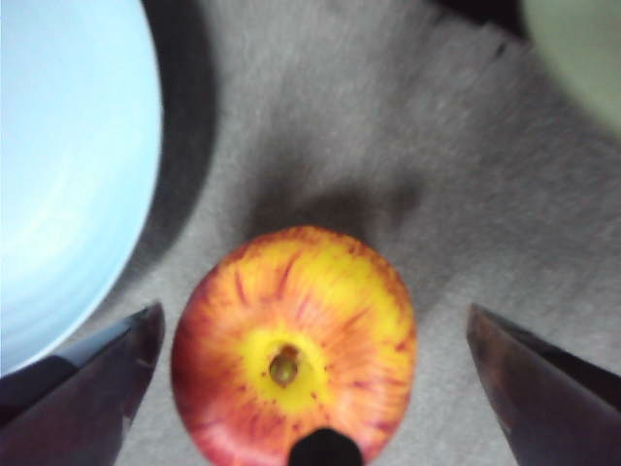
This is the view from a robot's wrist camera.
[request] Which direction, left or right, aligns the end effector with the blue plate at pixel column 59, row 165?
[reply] Left.
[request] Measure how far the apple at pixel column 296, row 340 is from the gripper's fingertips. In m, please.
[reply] About 0.027 m.
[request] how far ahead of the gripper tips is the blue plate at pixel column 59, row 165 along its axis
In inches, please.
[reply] About 1.6 in.
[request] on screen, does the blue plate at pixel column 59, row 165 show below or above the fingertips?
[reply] Above.
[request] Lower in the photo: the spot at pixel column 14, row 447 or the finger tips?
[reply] The spot at pixel column 14, row 447.
